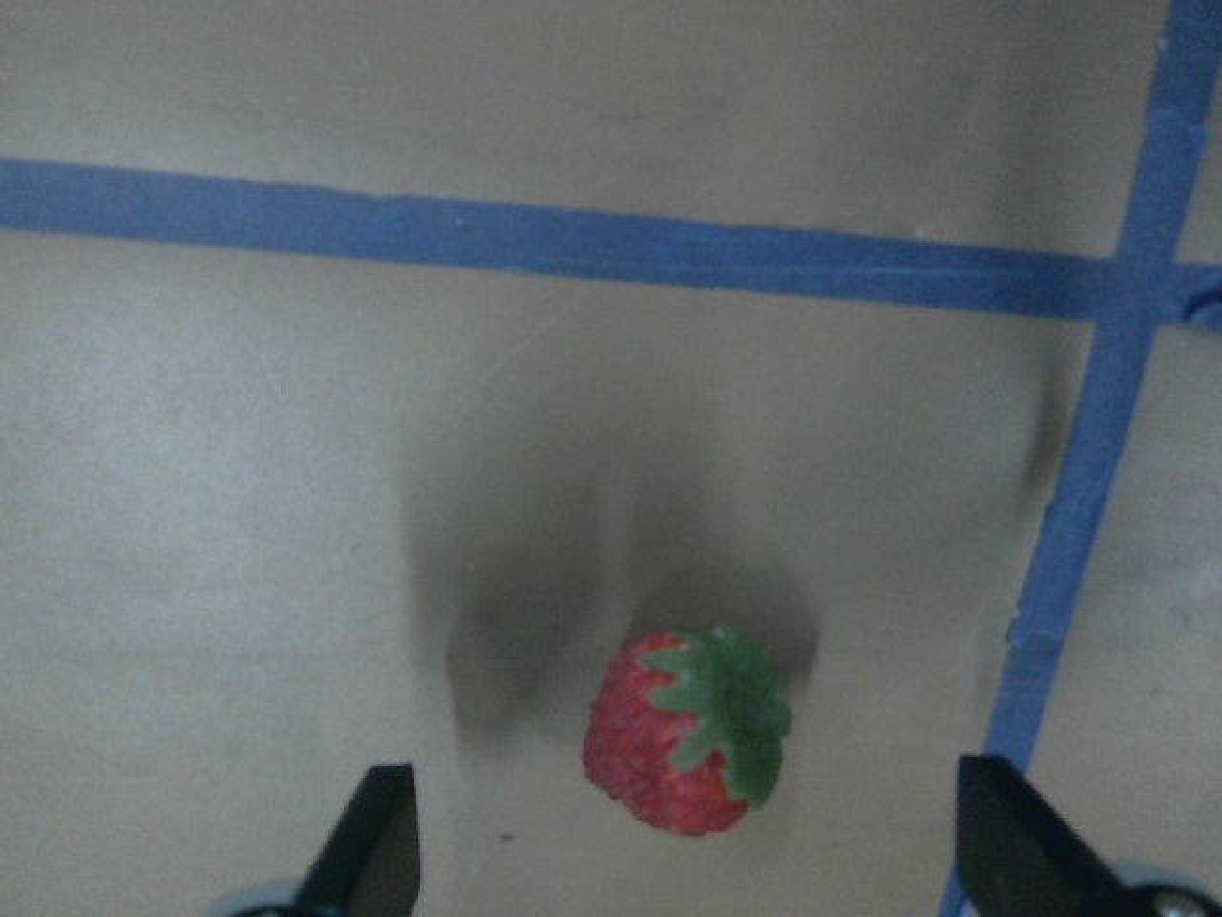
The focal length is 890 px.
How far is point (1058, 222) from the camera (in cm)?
13.8
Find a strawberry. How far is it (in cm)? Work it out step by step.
Pixel: (690, 721)
Edge pixels: (664, 828), (712, 627)
Size in pixels = √((712 − 664)² + (828 − 627)²) = 207 px
True size ≈ 3.1 cm
Distance = focal length × true size ÷ size in pixels = 890 × 3.1 ÷ 207 = 13.3 cm
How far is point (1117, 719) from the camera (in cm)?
16.6
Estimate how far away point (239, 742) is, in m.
0.155
